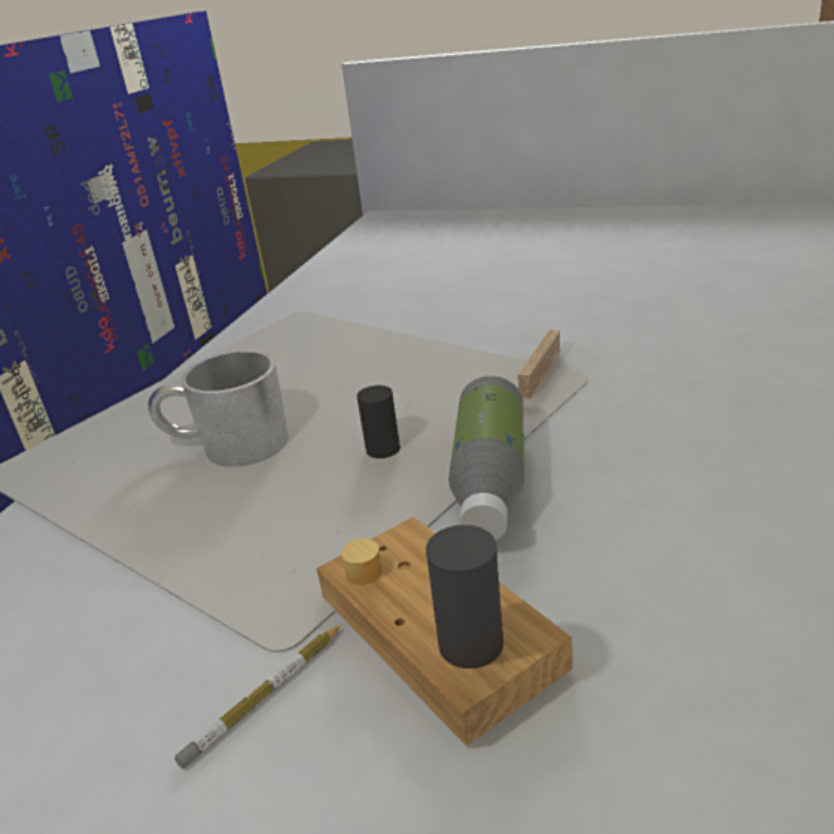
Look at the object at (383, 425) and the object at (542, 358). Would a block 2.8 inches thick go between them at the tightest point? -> Yep
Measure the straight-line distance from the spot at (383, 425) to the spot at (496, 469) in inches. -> 5.0 inches
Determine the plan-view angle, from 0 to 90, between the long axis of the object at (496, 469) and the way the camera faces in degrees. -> 10°
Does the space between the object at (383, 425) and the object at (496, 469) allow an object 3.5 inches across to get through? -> Nope
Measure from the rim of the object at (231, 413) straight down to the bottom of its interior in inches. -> 2.5 inches
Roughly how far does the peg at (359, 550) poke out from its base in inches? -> 0.7 inches
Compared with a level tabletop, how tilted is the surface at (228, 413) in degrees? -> 88°
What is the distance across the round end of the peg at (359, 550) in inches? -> 0.9 inches
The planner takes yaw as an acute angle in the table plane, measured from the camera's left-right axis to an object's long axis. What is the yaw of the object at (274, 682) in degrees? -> 49°
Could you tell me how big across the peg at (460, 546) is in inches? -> 1.4 inches
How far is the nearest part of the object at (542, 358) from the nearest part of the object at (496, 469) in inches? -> 2.1 inches
